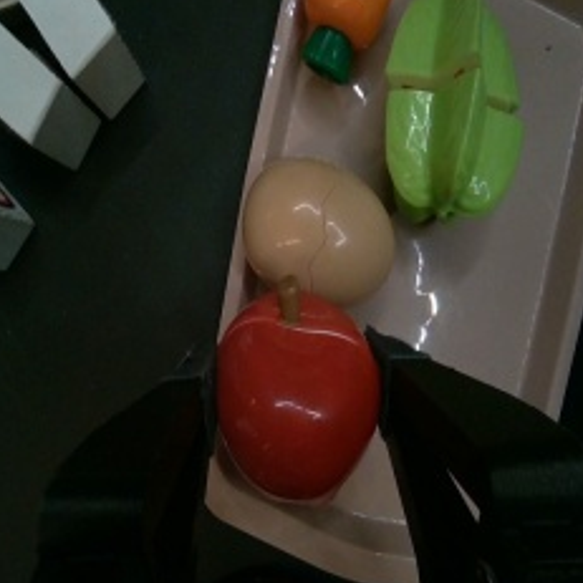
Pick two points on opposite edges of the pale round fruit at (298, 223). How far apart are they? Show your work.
Actual size ≈ 5.5 cm
Opposite edges: (243, 208), (391, 249)
Size in pixels = √((391 - 243)² + (249 - 208)²) = 154 px
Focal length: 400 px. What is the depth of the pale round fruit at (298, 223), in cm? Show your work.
Distance = focal length × actual size / size in pixels = 400 × 5.5 / 154 = 14.3 cm
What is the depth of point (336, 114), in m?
0.175
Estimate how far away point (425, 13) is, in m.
0.153
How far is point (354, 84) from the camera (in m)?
0.175
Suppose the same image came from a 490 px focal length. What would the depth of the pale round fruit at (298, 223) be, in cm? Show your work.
Distance = focal length × actual size / size in pixels = 490 × 5.5 / 154 = 17.5 cm
